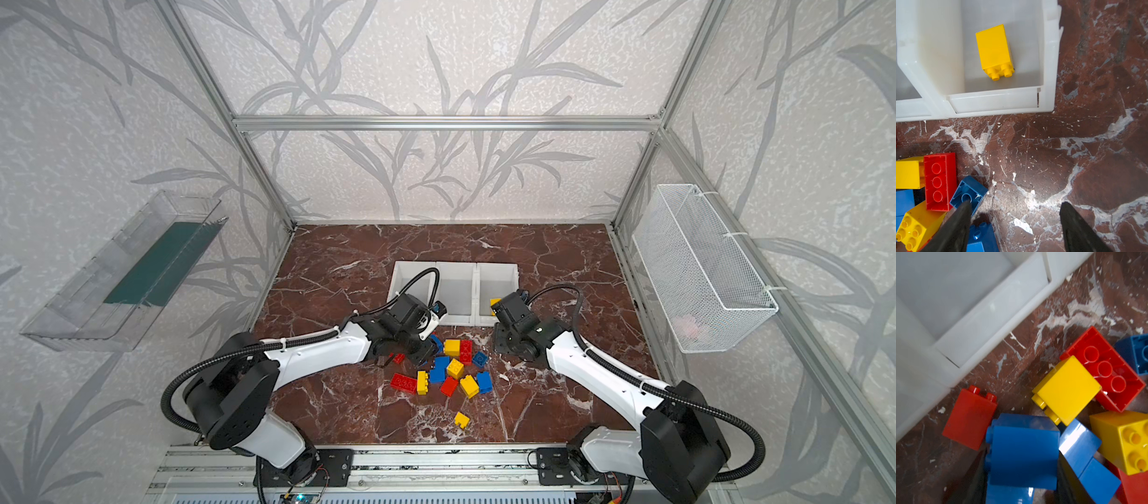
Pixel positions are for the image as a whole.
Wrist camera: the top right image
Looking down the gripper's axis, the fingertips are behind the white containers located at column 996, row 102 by 7.8 cm.
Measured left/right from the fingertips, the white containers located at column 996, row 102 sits 1.6 cm to the left.
